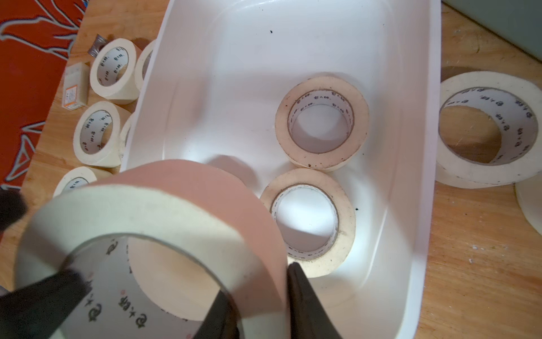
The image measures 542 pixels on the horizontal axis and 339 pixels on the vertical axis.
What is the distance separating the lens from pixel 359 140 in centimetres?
22.6

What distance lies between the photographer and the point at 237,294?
0.201 ft

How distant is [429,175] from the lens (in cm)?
15.3

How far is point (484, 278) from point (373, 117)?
20.3 centimetres

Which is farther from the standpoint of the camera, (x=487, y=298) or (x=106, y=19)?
(x=106, y=19)

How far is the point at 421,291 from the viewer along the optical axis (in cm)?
14.1

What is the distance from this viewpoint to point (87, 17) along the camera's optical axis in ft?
1.647

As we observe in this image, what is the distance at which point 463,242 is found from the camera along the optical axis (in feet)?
0.697

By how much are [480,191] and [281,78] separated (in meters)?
0.288

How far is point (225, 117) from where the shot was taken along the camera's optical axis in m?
0.325

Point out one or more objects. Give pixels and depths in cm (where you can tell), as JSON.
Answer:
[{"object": "loose rolls", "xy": [492, 129]}, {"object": "table", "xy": [469, 263], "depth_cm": 20.8}]

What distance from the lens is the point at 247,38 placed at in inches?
13.58

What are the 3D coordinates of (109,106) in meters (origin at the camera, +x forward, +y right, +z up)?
(0.363, -0.299, 0.105)

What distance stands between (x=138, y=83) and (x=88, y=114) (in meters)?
0.129

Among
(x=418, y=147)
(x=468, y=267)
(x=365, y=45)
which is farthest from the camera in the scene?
(x=365, y=45)

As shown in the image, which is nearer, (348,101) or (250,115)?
(348,101)

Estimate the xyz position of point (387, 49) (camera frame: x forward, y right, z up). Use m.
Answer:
(0.267, 0.173, 0.153)
